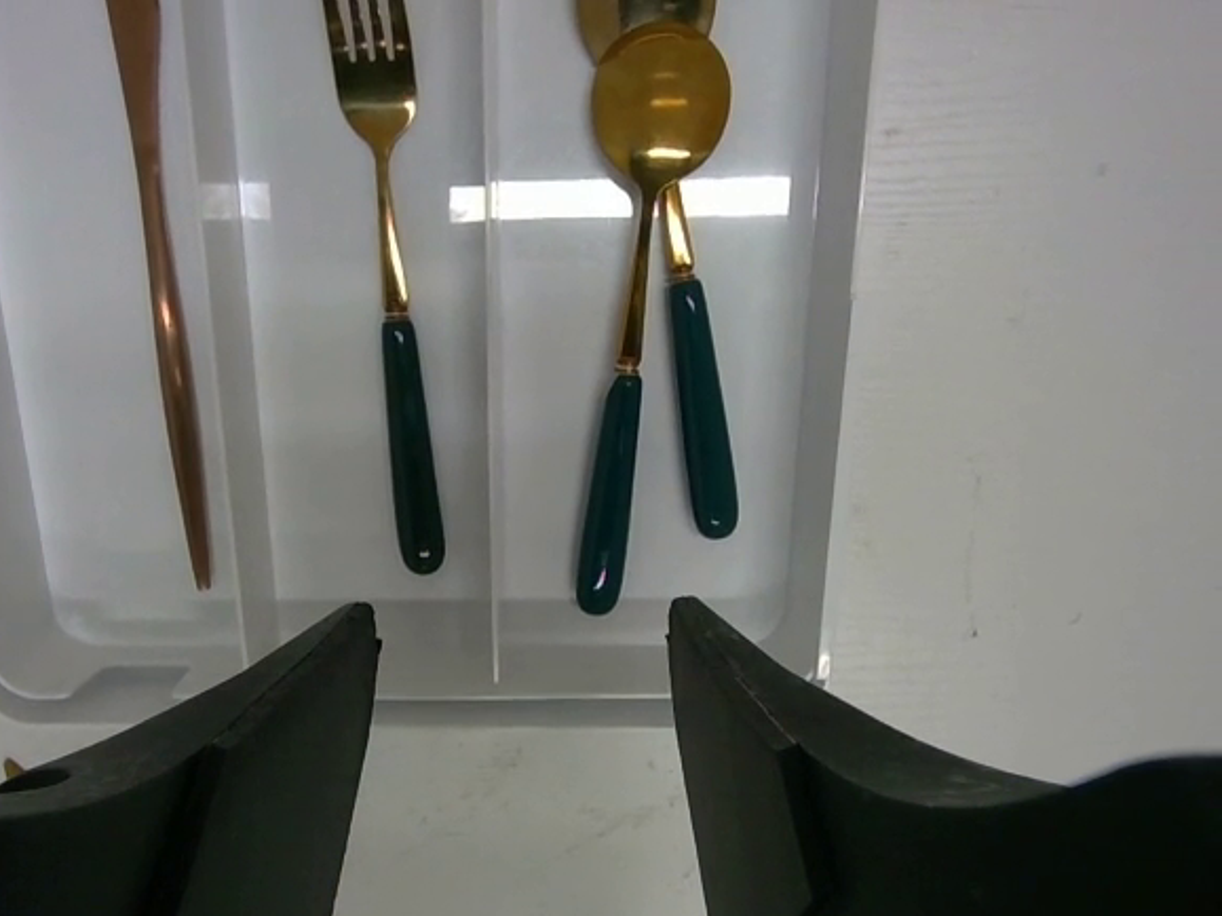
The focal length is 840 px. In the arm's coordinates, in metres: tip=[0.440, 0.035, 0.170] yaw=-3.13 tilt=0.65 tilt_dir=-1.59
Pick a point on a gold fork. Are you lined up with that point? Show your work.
Gold fork: at (370, 49)
Spot straight below the gripper: (530, 478)
Gap right in the image ~ -0.044 m
Gap up in the image ~ 0.130 m
Image right, in the arm's axes = (cos(yaw), sin(yaw)) = (cos(-3.13), sin(-3.13)) = (-1.000, -0.012)
Image up, in the arm's axes = (-sin(yaw), cos(yaw)) = (0.012, -1.000)
Move = gap right * image right + gap up * image up = -0.044 * (-1.000, -0.012) + 0.130 * (0.012, -1.000) = (0.046, -0.129) m
Target = tip + move = (0.440, 0.035) + (0.046, -0.129) = (0.486, -0.094) m
Distance to move = sqrt(0.046**2 + (-0.129)**2) = 0.137 m
Lined up (within 0.02 m)? 0.137 >= 0.02, so no
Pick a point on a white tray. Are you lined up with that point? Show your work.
White tray: at (1, 91)
Spot straight below the gripper: (530, 478)
Gap right in the image ~ -0.156 m
Gap up in the image ~ 0.123 m
Image right, in the arm's axes = (cos(yaw), sin(yaw)) = (cos(-3.13), sin(-3.13)) = (-1.000, -0.012)
Image up, in the arm's axes = (-sin(yaw), cos(yaw)) = (0.012, -1.000)
Move = gap right * image right + gap up * image up = -0.156 * (-1.000, -0.012) + 0.123 * (0.012, -1.000) = (0.157, -0.121) m
Target = tip + move = (0.440, 0.035) + (0.157, -0.121) = (0.597, -0.086) m
Distance to move = sqrt(0.157**2 + (-0.121)**2) = 0.198 m
Lined up (within 0.02 m)? 0.198 >= 0.02, so no
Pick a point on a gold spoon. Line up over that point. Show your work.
Gold spoon: at (661, 83)
Spot straight below the gripper: (530, 478)
Gap right in the image ~ 0.040 m
Gap up in the image ~ 0.118 m
Image right, in the arm's axes = (cos(yaw), sin(yaw)) = (cos(-3.13), sin(-3.13)) = (-1.000, -0.012)
Image up, in the arm's axes = (-sin(yaw), cos(yaw)) = (0.012, -1.000)
Move = gap right * image right + gap up * image up = 0.040 * (-1.000, -0.012) + 0.118 * (0.012, -1.000) = (-0.039, -0.118) m
Target = tip + move = (0.440, 0.035) + (-0.039, -0.118) = (0.401, -0.083) m
Distance to move = sqrt((-0.039)**2 + (-0.118)**2) = 0.124 m
Lined up before the move (within 0.02 m)? 0.124 >= 0.02, so no
